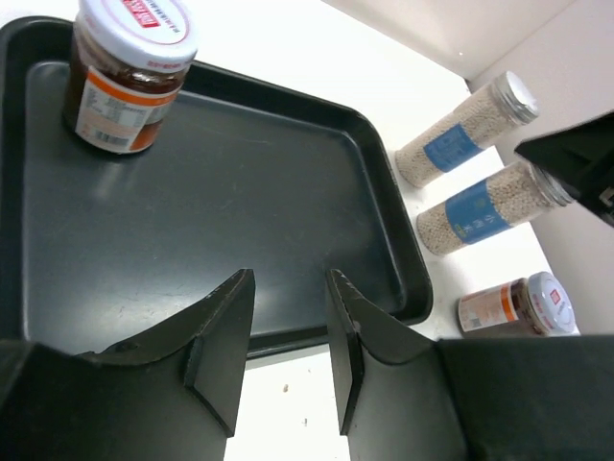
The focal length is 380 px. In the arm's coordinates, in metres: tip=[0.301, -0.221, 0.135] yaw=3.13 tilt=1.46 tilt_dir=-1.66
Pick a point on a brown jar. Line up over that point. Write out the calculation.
Brown jar: pixel (132, 52)
Going straight down, the gripper lands at: (182, 344)
Offset right in the picture ≈ -0.080 m
Offset up in the picture ≈ 0.111 m
Picture right, in the arm's axes = (cos(yaw), sin(yaw)) = (cos(3.13), sin(3.13)) = (-1.000, 0.012)
Picture up, in the arm's axes = (-sin(yaw), cos(yaw)) = (-0.012, -1.000)
Move = offset right × picture right + offset up × picture up = -0.080 × (-1.000, 0.012) + 0.111 × (-0.012, -1.000) = (0.079, -0.112) m
Target = tip + move = (0.301, -0.221) + (0.079, -0.112) = (0.380, -0.333) m
Length of the move = √(0.079² + (-0.112)²) = 0.137 m
Lined up before moving (within 0.02 m)? 0.137 ≥ 0.02, so no
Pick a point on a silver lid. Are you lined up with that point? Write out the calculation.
Silver lid: pixel (510, 90)
Going straight down, the gripper lands at: (182, 344)
Offset right in the picture ≈ 0.226 m
Offset up in the picture ≈ 0.245 m
Picture right, in the arm's axes = (cos(yaw), sin(yaw)) = (cos(3.13), sin(3.13)) = (-1.000, 0.012)
Picture up, in the arm's axes = (-sin(yaw), cos(yaw)) = (-0.012, -1.000)
Move = offset right × picture right + offset up × picture up = 0.226 × (-1.000, 0.012) + 0.245 × (-0.012, -1.000) = (-0.229, -0.242) m
Target = tip + move = (0.301, -0.221) + (-0.229, -0.242) = (0.072, -0.463) m
Length of the move = √((-0.229)² + (-0.242)²) = 0.333 m
Lined up (within 0.02 m)? 0.333 ≥ 0.02, so no
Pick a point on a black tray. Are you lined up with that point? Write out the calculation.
Black tray: pixel (267, 178)
Going straight down, the gripper lands at: (182, 344)
Offset right in the picture ≈ 0.048 m
Offset up in the picture ≈ 0.154 m
Picture right, in the arm's axes = (cos(yaw), sin(yaw)) = (cos(3.13), sin(3.13)) = (-1.000, 0.012)
Picture up, in the arm's axes = (-sin(yaw), cos(yaw)) = (-0.012, -1.000)
Move = offset right × picture right + offset up × picture up = 0.048 × (-1.000, 0.012) + 0.154 × (-0.012, -1.000) = (-0.050, -0.153) m
Target = tip + move = (0.301, -0.221) + (-0.050, -0.153) = (0.251, -0.374) m
Length of the move = √((-0.050)² + (-0.153)²) = 0.161 m
Lined up (within 0.02 m)? 0.161 ≥ 0.02, so no
